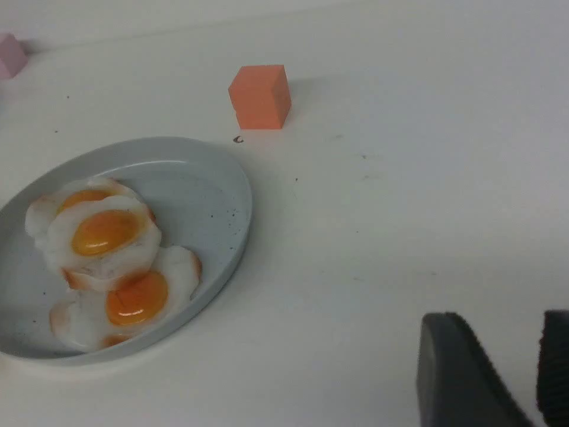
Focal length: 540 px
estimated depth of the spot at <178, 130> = 0.44 m
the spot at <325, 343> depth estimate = 0.27 m
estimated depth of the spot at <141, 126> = 0.45 m
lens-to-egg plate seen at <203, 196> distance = 0.37 m
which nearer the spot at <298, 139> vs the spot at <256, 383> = the spot at <256, 383>
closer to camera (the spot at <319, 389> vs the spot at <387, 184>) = the spot at <319, 389>
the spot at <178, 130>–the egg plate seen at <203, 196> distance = 0.10 m
